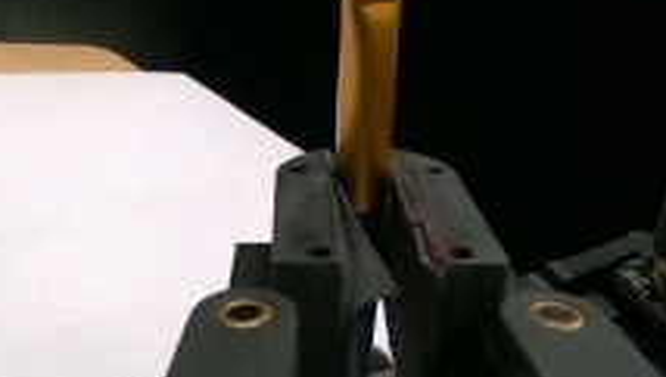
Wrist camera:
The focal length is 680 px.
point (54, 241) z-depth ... 329 mm
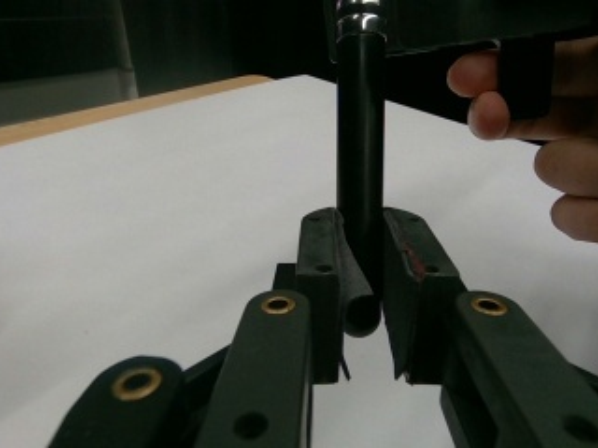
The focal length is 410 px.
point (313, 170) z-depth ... 347 mm
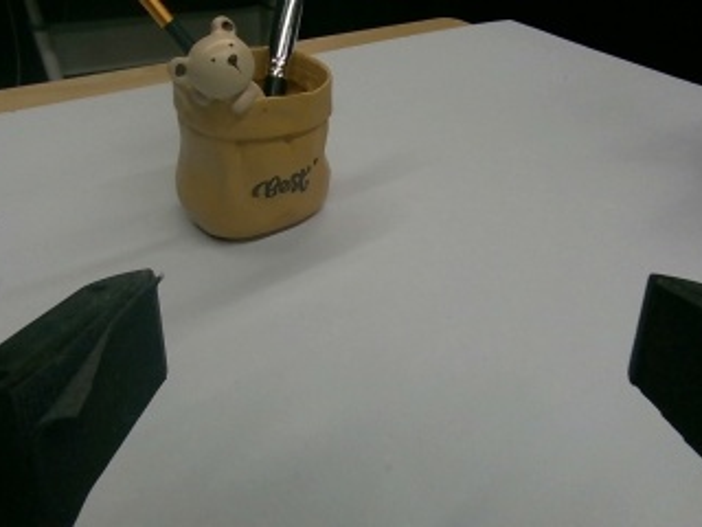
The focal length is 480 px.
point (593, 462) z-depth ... 175 mm
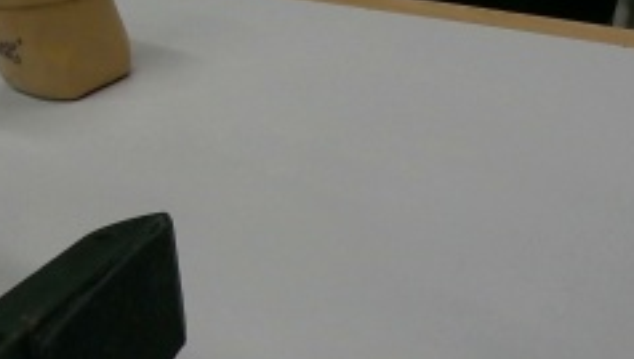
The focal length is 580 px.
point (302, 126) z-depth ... 322 mm
